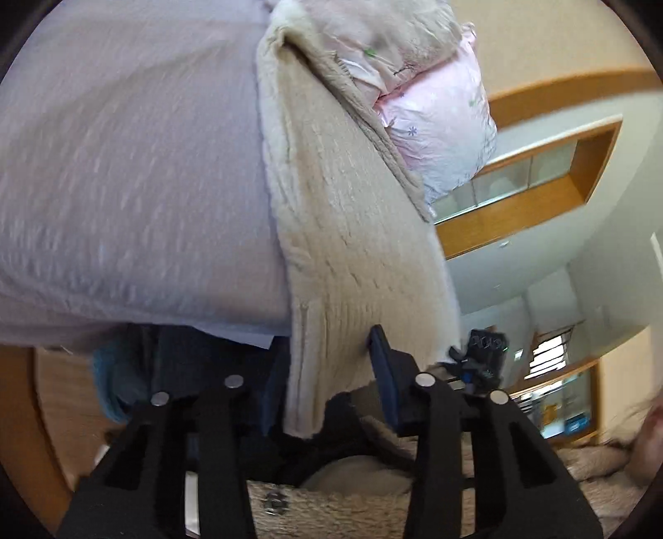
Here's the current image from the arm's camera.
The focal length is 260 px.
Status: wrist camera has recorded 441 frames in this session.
distance from camera to the point at <436, 129>?
Answer: 48.3 centimeters.
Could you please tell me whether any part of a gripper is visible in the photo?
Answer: Yes, it is.
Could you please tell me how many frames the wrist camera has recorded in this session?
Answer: The wrist camera has recorded 441 frames in this session.
what's the gap in depth from the spot at pixel <356, 231> to the point at <531, 362>
Answer: 307.8 centimeters.
I want to know how far the point at <436, 129> is from the point at <362, 201>.
Answer: 47.5 centimeters.
Looking at this photo, is the point at <503, 230> or the bed at pixel <124, 166> farther from where the picture was taken?
Answer: The point at <503, 230>.
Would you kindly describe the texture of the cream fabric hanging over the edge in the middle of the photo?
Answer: The cream fabric has a soft, ribbed-looking texture.
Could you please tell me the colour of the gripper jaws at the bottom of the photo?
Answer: The gripper jaws are black.
